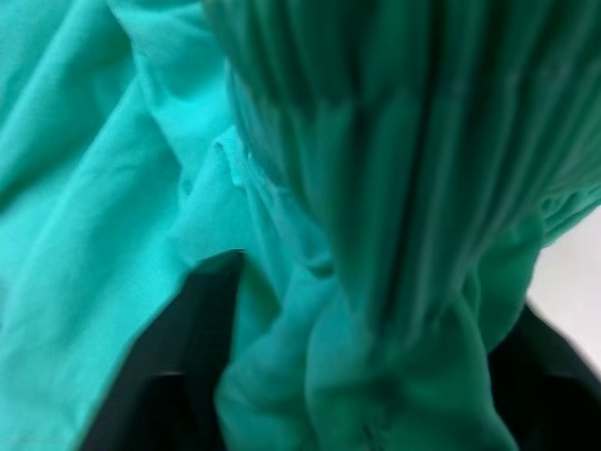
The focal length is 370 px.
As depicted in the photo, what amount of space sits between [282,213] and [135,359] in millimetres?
38

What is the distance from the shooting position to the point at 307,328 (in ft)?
0.212

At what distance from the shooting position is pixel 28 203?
0.115 metres

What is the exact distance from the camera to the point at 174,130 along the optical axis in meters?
0.101

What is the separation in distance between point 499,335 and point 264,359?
0.043 meters

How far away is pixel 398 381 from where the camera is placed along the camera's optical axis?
61mm

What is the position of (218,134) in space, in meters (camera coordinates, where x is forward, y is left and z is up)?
(0.099, 0.021, 0.024)

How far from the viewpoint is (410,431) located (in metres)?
0.061

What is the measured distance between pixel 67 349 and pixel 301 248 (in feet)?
0.272

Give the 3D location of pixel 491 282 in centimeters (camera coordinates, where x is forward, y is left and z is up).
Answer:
(6.8, -3.6, -1.0)

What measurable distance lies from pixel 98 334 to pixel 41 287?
0.021 m

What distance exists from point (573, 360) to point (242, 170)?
7.5 centimetres

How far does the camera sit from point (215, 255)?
0.097 meters

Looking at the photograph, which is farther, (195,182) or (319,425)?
(195,182)

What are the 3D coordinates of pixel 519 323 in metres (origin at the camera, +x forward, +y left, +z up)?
(0.069, -0.041, -0.018)

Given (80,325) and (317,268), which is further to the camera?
(80,325)

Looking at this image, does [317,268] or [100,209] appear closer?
[317,268]

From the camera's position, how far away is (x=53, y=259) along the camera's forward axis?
0.107 metres

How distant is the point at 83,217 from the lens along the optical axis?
10.7 cm

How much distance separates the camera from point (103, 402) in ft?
0.199

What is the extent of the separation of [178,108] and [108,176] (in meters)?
0.029
